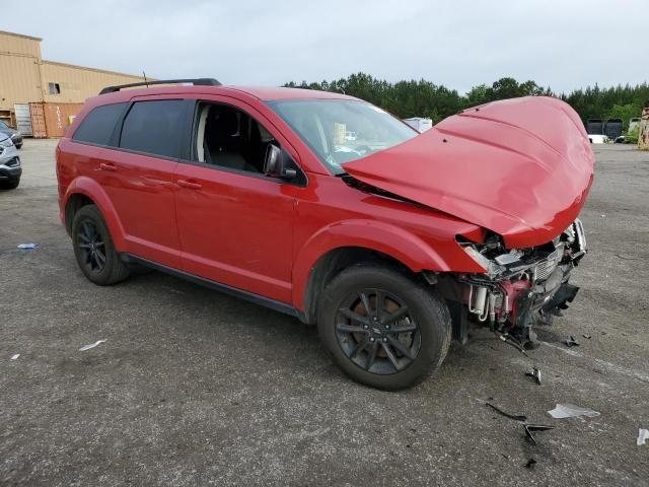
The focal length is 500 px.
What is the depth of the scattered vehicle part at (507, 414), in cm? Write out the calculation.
Opposite edges: (484, 405), (526, 420)
Real size ≈ 24.6 cm
Apparent size = √((526 − 484)² + (420 − 405)²) = 45 px
Distance = focal length × real size / apparent size = 500 × 24.6 / 45 = 273.3 cm
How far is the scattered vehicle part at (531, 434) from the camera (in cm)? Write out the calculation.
Opposite edges: (523, 427), (554, 427)
Real size ≈ 16.6 cm
Apparent size = 554 − 523 = 31 px
Distance = focal length × real size / apparent size = 500 × 16.6 / 31 = 267.7 cm
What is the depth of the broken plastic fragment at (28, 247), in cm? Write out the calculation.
Opposite edges: (17, 247), (37, 246)
Real size ≈ 25.6 cm
Apparent size = √((37 − 17)² + (247 − 246)²) = 20 px
Distance = focal length × real size / apparent size = 500 × 25.6 / 20 = 640.0 cm
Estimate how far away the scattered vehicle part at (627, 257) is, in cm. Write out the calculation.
Opposite edges: (614, 255), (641, 259)
Real size ≈ 32.0 cm
Apparent size = √((641 − 614)² + (259 − 255)²) = 27 px
Distance = focal length × real size / apparent size = 500 × 32.0 / 27 = 592.6 cm
